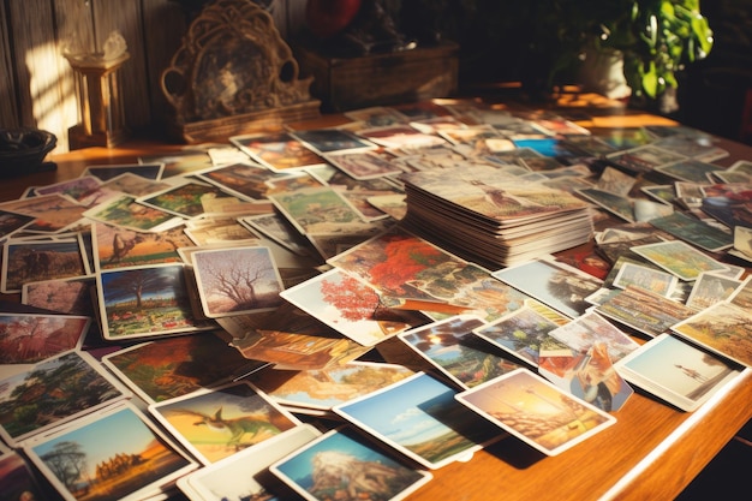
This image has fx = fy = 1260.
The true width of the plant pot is 0.08 meters.
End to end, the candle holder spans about 0.10 meters.
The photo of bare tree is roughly 0.07 meters across.
